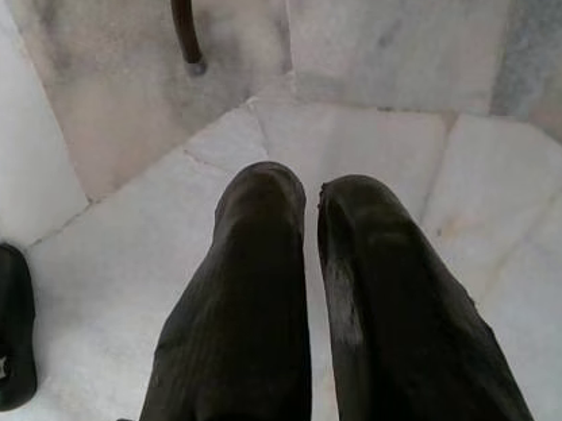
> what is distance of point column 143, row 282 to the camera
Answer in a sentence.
I'd estimate 66.1 centimetres.
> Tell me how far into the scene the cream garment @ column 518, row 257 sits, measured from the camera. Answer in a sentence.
I can't see the cream garment here.
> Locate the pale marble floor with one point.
column 443, row 119
